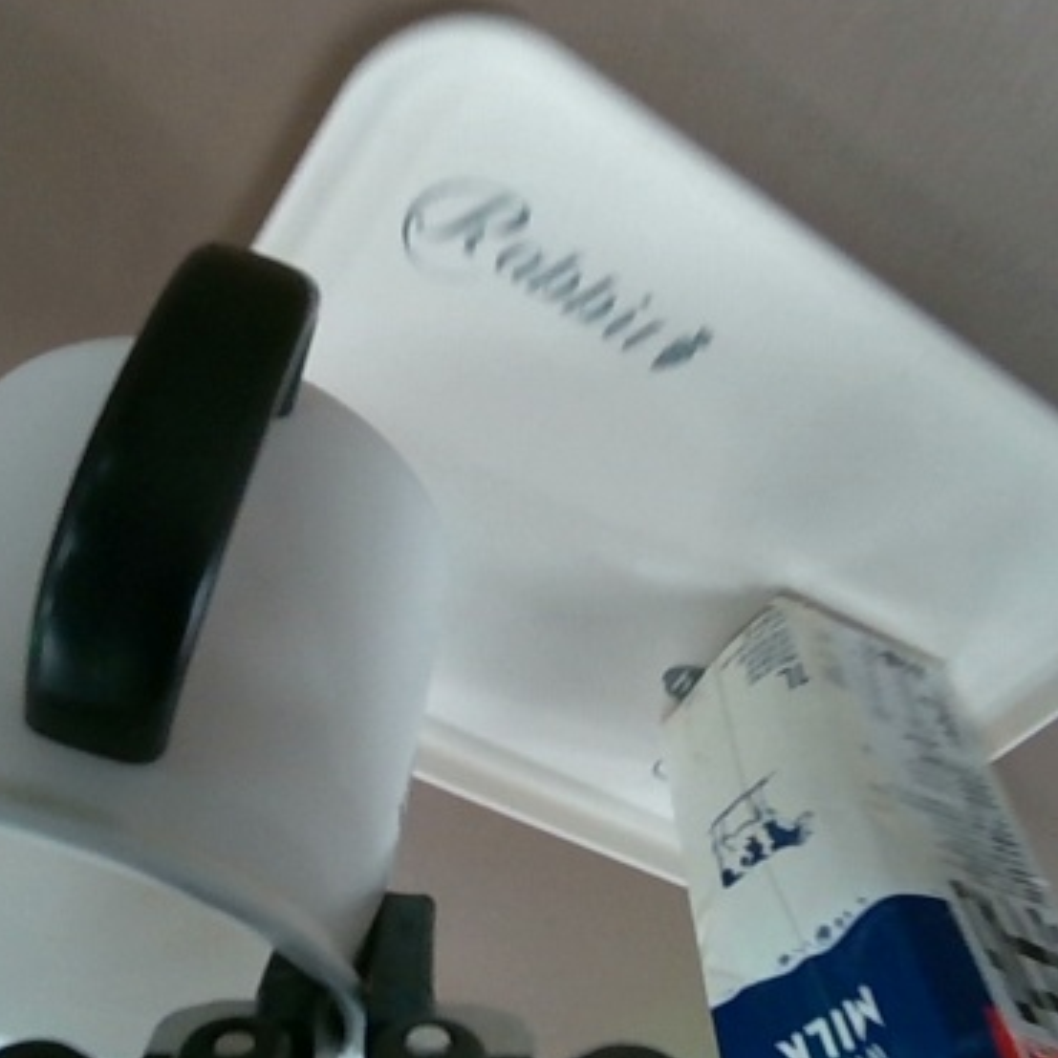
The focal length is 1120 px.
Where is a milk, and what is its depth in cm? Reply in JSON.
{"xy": [907, 941], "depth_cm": 25.9}
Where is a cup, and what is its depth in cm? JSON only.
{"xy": [222, 741], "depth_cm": 12.8}
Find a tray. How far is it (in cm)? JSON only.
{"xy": [764, 451], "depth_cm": 32.0}
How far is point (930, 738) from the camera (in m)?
0.334
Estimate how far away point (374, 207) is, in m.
0.272
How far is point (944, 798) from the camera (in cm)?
31.4
